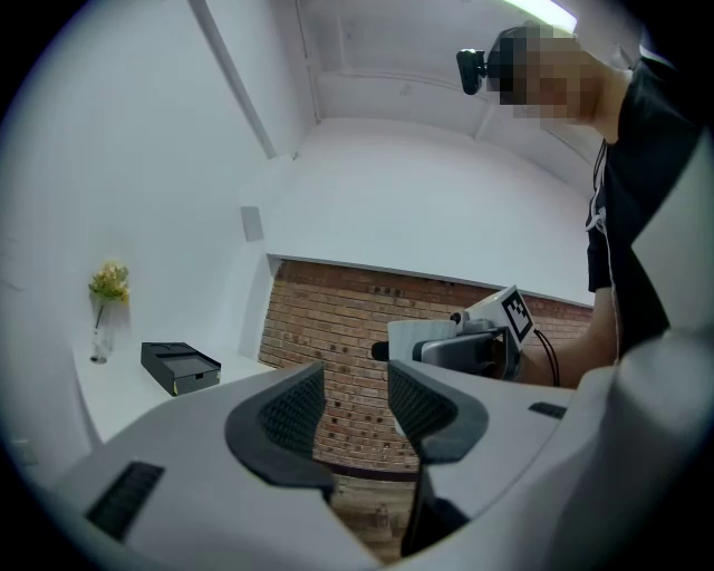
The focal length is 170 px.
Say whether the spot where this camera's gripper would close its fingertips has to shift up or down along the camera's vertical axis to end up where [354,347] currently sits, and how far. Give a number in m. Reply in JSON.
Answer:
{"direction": "down", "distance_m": 0.330}

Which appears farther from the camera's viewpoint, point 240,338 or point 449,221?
point 449,221

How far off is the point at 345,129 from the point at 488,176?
1.37 m

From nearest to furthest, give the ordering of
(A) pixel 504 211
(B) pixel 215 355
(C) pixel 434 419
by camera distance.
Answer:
(C) pixel 434 419, (B) pixel 215 355, (A) pixel 504 211

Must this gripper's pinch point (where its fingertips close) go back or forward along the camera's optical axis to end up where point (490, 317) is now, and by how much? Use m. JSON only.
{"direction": "forward", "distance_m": 0.055}

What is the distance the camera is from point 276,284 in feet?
3.67

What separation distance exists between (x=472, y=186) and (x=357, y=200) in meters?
0.92

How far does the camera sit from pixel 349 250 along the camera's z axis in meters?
0.98

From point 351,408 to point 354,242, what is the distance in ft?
3.35

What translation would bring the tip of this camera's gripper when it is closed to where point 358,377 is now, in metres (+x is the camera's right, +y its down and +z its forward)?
(0.008, 0.510, 0.833)

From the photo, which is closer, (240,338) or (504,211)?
(240,338)

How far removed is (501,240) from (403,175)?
2.776 ft

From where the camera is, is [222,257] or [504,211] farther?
[504,211]

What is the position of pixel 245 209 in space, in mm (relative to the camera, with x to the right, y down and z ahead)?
(-672, -463, 870)

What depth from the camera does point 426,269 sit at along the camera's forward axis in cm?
92.6

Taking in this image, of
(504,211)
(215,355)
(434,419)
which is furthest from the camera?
(504,211)

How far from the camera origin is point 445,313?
1.00 meters

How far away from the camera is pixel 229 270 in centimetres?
88.3

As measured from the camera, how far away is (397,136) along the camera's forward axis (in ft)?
3.99

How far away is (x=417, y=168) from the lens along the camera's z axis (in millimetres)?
1106

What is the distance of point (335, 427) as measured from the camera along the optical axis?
0.87 m

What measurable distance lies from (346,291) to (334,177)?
0.85 meters

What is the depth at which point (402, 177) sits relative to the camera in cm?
108.9

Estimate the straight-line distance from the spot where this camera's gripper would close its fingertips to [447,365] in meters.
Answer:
0.07

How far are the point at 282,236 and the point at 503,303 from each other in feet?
3.74

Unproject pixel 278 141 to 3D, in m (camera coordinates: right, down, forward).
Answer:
(-0.567, -1.051, 0.940)

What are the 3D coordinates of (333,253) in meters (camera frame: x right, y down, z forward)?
(-0.137, -0.185, 0.982)
